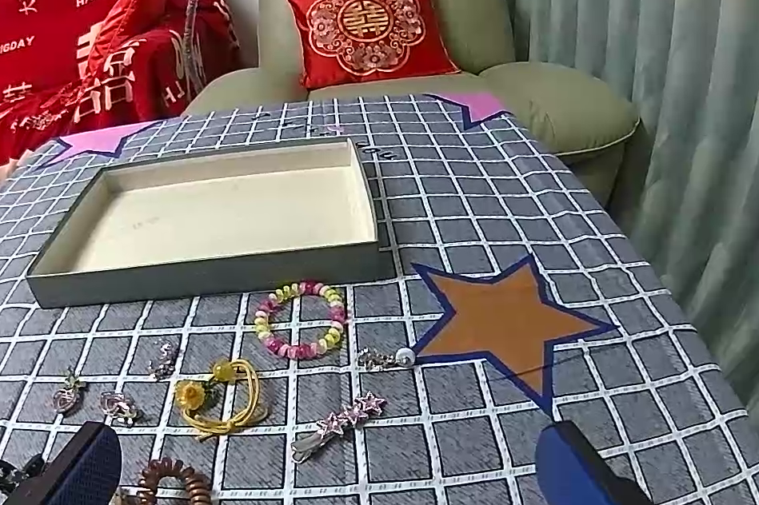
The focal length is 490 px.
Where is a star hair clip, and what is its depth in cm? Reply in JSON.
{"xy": [337, 424], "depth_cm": 26.6}
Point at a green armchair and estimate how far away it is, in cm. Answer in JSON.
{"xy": [572, 110], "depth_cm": 87.5}
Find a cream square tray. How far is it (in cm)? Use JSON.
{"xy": [243, 219], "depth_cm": 45.7}
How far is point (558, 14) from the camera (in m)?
1.13
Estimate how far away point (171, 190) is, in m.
0.52
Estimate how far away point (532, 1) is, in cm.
124.1
